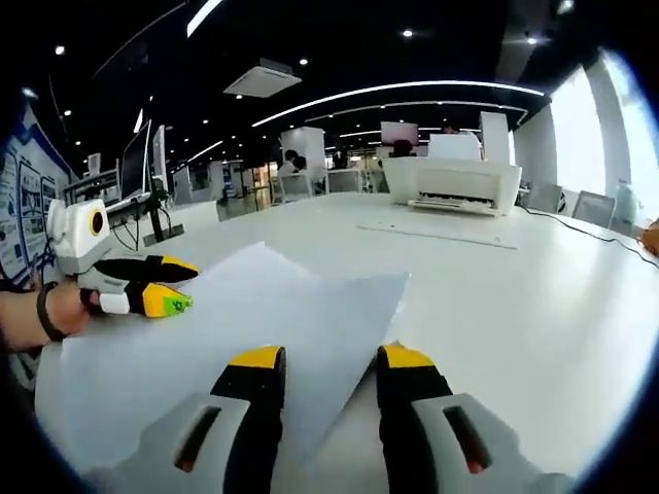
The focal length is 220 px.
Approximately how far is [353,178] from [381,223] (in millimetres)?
2306

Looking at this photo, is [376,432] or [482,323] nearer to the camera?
[376,432]

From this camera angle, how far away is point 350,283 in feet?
0.65

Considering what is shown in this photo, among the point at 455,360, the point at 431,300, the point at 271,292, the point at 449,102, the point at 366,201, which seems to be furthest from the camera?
the point at 449,102

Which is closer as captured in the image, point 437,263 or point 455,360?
point 455,360

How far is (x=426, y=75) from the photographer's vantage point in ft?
8.57

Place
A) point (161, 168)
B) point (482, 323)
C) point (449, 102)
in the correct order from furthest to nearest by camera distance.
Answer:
point (449, 102) → point (161, 168) → point (482, 323)

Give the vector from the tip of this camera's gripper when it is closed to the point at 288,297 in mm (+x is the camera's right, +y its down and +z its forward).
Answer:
(-48, -13, 57)

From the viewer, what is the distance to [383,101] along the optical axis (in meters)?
4.33

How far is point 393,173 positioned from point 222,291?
0.58m

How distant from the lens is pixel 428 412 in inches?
1.92

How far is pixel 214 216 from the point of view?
182.6cm

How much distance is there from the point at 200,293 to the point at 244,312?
0.07m

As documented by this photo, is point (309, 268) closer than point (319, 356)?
No

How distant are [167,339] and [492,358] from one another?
23.5 centimetres

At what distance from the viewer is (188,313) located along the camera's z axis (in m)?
0.16

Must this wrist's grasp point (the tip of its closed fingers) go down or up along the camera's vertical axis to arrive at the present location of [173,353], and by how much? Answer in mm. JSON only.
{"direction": "down", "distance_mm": 20}

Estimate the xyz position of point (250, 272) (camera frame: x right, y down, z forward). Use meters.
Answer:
(-0.086, 0.024, 0.224)

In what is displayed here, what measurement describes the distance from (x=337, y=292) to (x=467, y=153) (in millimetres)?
832

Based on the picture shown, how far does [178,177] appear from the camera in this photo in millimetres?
3066

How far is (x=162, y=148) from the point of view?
2.29 m

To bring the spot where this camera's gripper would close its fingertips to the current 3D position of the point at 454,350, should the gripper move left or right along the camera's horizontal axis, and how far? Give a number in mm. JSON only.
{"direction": "right", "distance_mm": 67}

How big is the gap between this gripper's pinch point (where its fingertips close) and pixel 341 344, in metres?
0.006

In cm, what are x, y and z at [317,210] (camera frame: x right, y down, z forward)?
(-3.7, -11.8, 63.5)

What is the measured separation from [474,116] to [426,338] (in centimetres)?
663.8

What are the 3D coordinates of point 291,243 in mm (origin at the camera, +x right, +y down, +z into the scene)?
(-61, -11, 345)

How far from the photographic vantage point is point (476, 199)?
0.54m
